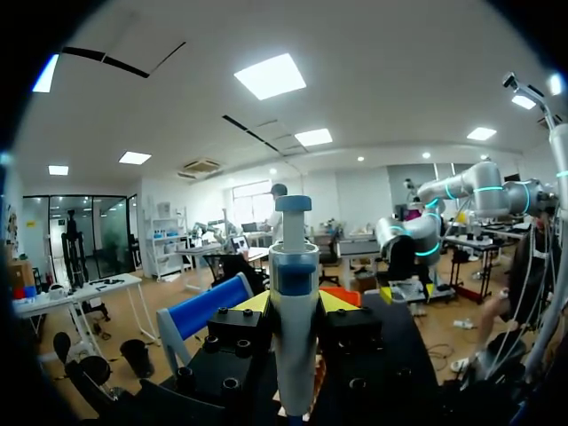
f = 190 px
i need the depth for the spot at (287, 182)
Approx. 578 cm
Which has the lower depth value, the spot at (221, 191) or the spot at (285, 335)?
The spot at (285, 335)
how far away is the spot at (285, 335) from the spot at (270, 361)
Approx. 52 cm
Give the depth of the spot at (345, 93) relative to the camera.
Approx. 188 cm
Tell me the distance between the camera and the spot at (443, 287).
Approx. 180 cm
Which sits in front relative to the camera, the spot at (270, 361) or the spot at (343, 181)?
The spot at (270, 361)
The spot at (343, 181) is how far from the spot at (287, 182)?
Approx. 171 cm
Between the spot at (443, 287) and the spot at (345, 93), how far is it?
Approx. 280 cm
